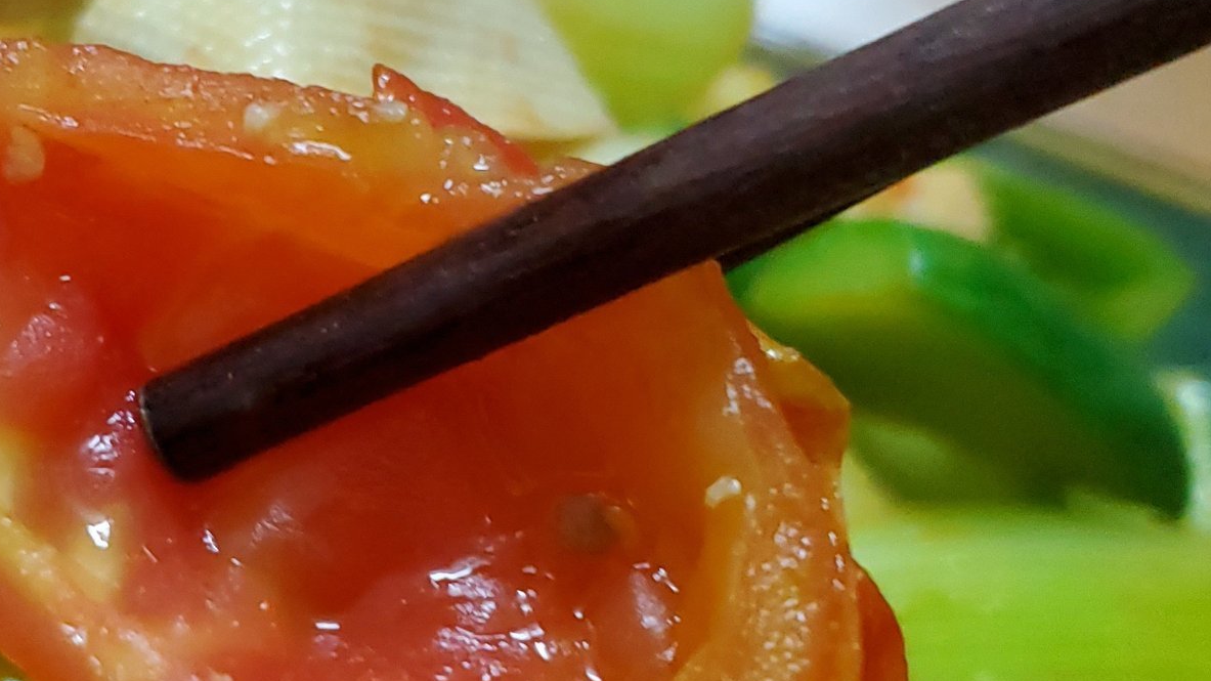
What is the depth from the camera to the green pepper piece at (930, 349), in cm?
21.6
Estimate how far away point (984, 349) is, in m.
0.209
